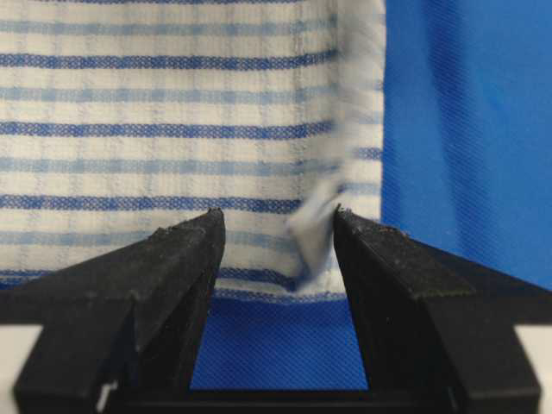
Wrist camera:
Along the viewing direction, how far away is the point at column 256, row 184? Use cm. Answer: 19.5 cm
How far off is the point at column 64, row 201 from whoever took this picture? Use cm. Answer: 19.4 cm
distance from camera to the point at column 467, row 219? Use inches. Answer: 7.7 in
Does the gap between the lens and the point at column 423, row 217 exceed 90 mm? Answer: Yes
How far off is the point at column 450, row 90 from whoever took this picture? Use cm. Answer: 20.8 cm
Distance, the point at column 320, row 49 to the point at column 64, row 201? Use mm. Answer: 108 mm
